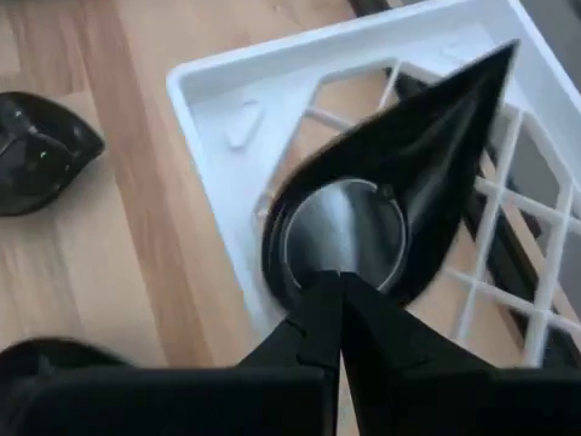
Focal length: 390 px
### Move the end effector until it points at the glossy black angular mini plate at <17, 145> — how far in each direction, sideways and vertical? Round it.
Slide 8in left and 0in up.

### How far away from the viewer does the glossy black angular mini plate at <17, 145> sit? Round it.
Approximately 10in.

